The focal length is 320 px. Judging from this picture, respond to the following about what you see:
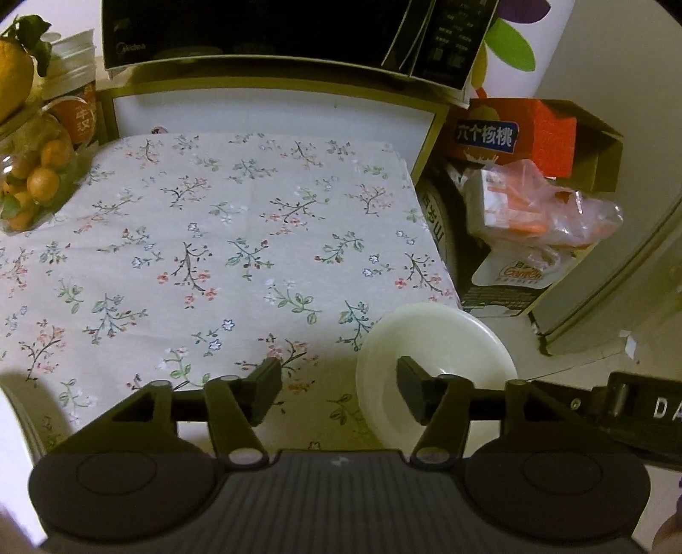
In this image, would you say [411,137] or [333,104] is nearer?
[333,104]

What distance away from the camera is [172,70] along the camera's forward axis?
0.309 m

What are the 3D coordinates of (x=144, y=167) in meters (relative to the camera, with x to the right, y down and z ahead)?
(-0.224, -0.141, 0.296)

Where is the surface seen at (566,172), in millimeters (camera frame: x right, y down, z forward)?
(349, -179, 368)

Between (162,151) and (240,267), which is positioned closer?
(240,267)

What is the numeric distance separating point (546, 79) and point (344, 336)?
2.765 feet

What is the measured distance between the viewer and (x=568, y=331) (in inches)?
22.21

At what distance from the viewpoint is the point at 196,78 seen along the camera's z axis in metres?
0.305

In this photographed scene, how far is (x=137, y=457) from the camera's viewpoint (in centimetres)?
5.1

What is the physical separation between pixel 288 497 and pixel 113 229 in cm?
29.5

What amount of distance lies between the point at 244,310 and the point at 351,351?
0.083 m

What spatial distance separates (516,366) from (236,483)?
0.721 metres

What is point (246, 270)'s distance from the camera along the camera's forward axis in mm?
246

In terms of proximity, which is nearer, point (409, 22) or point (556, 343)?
point (409, 22)

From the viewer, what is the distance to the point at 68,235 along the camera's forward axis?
0.222 metres

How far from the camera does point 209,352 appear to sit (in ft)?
0.657

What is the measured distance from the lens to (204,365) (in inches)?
7.62

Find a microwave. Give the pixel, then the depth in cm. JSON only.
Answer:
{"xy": [277, 30], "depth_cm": 24.1}
